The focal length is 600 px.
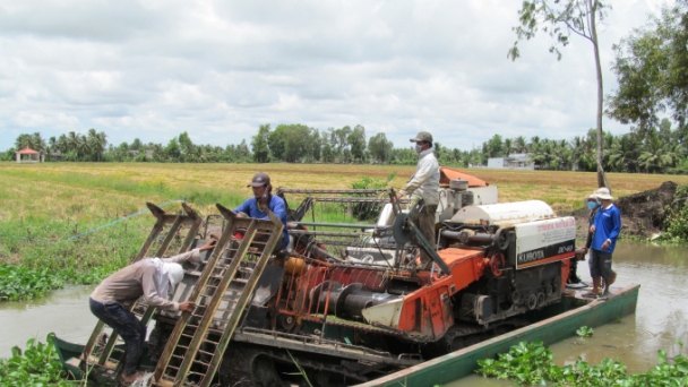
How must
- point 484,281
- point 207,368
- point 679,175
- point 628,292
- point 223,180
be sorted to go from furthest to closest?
point 679,175
point 223,180
point 628,292
point 484,281
point 207,368

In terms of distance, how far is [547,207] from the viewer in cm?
941

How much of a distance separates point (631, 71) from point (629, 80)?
0.32 metres

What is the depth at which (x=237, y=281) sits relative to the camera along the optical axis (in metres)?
6.19

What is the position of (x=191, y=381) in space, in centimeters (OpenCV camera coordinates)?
(-144, 179, 568)

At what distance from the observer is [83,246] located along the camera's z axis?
13.0m

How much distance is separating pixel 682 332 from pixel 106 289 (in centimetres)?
835

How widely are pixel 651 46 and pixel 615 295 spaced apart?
47.6 ft

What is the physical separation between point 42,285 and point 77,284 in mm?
708

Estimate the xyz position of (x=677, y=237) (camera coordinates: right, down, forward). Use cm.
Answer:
(1054, 138, 1895)

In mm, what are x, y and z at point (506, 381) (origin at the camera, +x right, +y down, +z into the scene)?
(1776, 2061, 6555)

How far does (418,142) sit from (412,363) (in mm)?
2622

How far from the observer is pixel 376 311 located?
6.32 meters

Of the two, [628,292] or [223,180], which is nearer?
[628,292]

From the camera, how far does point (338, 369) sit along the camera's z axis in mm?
6273

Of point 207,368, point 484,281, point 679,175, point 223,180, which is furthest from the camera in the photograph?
point 679,175

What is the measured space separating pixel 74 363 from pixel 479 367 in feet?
14.5

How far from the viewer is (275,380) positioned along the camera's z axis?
625cm

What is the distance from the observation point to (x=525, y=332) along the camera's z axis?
24.2ft

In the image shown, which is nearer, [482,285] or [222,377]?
[222,377]

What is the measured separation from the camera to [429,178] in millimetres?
7285

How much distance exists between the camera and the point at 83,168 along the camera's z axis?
66938mm

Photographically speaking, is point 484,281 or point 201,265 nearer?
point 201,265
